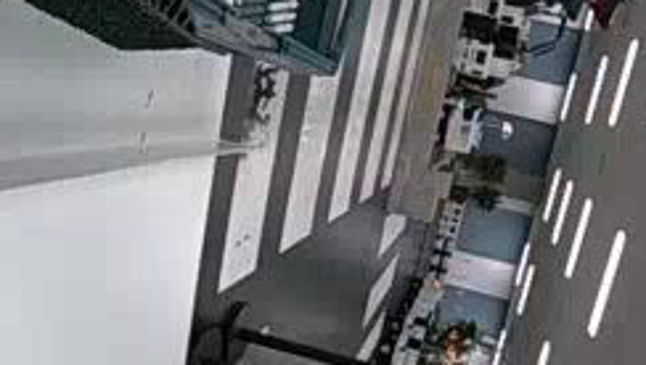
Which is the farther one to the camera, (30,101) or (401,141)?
(401,141)

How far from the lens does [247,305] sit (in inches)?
121.05

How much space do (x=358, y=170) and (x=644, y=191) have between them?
3.139 m

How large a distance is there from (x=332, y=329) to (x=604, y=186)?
175.68 inches

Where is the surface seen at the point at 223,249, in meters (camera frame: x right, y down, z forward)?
(-0.430, 0.304, 2.645)

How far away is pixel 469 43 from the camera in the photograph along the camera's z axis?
8.761 meters

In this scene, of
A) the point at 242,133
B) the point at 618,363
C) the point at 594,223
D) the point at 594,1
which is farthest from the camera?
the point at 594,223

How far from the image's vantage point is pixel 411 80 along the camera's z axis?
20.578ft

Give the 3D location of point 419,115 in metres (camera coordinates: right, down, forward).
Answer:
(1.180, -0.817, 6.913)

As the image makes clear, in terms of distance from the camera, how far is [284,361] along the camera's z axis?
3.234m

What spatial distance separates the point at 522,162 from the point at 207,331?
13.503 metres

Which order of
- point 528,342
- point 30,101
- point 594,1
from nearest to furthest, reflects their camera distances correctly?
point 30,101 → point 594,1 → point 528,342

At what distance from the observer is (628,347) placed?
474.8cm

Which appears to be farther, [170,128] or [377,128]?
[377,128]

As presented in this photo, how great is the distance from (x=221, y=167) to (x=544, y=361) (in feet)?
24.651

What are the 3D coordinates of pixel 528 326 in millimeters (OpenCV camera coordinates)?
(3955, 2792, 10529)

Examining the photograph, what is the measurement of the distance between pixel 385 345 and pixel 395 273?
1.181 meters

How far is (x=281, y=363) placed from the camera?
321.7 cm

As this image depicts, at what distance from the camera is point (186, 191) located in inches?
24.71

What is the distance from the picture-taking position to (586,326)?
6.503m

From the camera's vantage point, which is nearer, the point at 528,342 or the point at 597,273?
the point at 597,273

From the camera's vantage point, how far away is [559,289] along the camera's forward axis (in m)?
8.592

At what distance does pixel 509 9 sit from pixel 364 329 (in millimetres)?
5819
